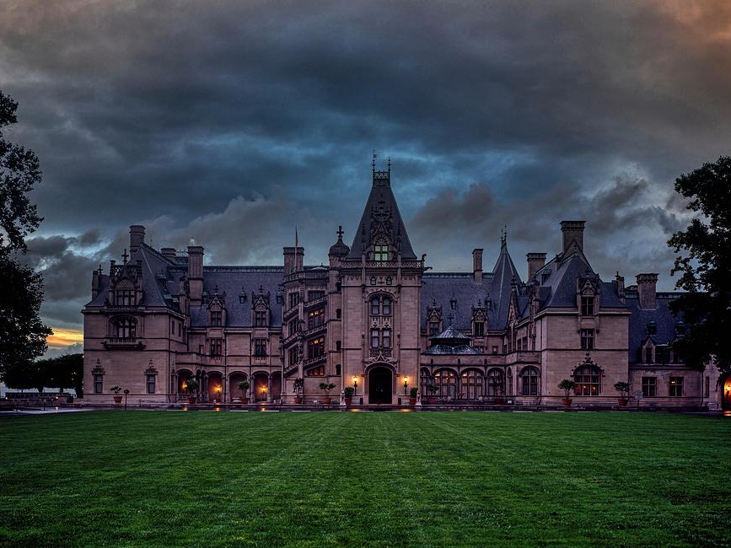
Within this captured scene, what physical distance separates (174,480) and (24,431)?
20.1m

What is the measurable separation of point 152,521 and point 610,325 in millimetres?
68738

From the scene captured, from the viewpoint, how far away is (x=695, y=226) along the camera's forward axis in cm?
4988

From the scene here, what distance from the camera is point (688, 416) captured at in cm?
5157

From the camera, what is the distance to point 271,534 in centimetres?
1237

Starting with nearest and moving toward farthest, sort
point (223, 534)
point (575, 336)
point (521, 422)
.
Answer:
point (223, 534) → point (521, 422) → point (575, 336)

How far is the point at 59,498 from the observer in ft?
50.6

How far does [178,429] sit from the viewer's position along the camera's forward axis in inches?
1366

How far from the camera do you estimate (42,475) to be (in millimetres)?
18565

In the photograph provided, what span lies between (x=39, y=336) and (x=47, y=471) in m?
35.5

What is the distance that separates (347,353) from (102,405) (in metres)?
25.2

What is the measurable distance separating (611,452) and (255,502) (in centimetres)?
1387

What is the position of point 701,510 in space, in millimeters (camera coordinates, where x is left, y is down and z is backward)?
(-6410, 4507, -14339)

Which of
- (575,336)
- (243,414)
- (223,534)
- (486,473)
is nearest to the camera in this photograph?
(223,534)

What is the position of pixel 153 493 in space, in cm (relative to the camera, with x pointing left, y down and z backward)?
(451, 466, -1595)

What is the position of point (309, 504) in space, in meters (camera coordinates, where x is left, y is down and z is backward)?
(1.10, 4.54, -14.81)

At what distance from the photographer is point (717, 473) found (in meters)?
19.3

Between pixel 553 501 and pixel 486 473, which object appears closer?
pixel 553 501

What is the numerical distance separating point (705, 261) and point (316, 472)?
128ft

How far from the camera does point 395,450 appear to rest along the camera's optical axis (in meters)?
24.7

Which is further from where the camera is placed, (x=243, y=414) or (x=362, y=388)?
(x=362, y=388)

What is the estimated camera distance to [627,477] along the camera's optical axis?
18526 mm

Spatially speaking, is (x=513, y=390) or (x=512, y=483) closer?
(x=512, y=483)
